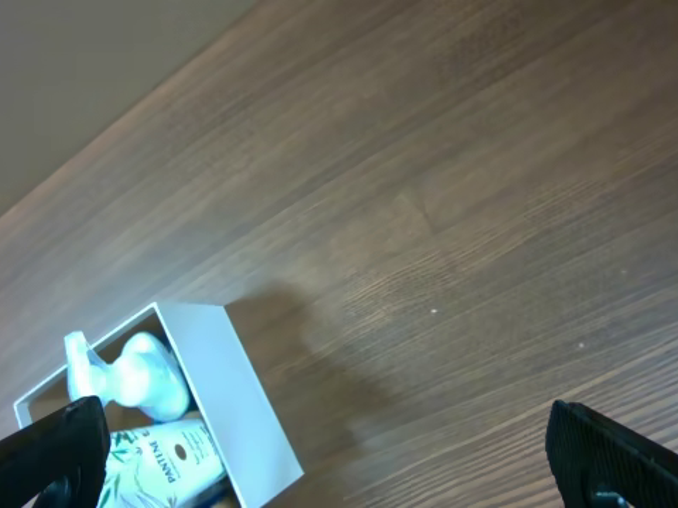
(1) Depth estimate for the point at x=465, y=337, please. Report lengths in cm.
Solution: 39.8 centimeters
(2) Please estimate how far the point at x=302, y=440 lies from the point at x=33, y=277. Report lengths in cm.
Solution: 41.5 centimeters
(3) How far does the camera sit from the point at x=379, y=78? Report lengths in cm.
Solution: 46.1 centimeters
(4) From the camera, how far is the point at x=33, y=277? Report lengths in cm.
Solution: 58.3 centimeters
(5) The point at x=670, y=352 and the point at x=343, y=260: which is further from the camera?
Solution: the point at x=343, y=260
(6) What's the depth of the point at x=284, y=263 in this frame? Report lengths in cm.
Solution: 46.6 centimeters
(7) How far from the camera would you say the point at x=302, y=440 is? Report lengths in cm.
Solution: 43.3 centimeters
